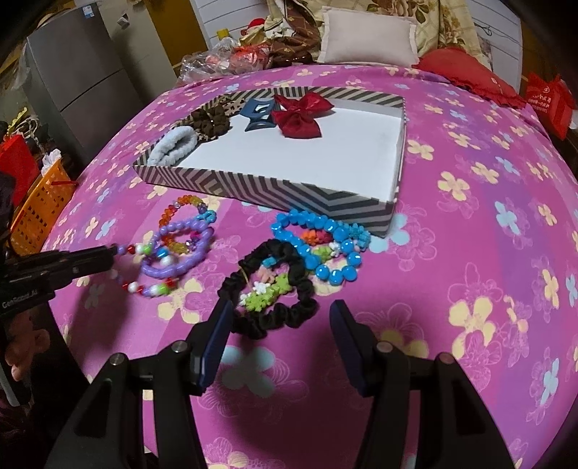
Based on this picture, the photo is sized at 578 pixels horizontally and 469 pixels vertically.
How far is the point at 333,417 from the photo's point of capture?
9.4 cm

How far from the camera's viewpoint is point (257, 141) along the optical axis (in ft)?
0.861

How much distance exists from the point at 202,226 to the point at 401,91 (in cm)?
44.5

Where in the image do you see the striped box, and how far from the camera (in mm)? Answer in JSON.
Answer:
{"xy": [271, 188], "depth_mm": 162}

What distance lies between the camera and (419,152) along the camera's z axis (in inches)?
7.74

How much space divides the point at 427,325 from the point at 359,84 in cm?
45.7

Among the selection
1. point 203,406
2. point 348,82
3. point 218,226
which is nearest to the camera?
point 203,406

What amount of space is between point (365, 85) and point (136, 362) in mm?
527

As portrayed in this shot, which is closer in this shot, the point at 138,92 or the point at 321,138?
the point at 321,138

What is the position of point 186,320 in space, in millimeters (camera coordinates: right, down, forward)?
(-69, 55, 148)

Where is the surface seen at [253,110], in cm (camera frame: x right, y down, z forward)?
(-3.7, -19.7, 27.4)

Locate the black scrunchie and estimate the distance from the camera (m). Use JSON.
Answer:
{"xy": [299, 310], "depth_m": 0.128}

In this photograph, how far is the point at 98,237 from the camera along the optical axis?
0.244m

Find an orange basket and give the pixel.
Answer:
[39, 213]

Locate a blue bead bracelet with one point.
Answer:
[325,225]

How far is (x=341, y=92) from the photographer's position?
0.254m

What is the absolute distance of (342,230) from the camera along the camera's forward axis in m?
0.141

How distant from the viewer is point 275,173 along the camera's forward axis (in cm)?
21.6

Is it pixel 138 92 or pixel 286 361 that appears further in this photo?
pixel 138 92

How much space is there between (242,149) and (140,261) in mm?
179

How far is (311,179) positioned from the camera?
0.656ft
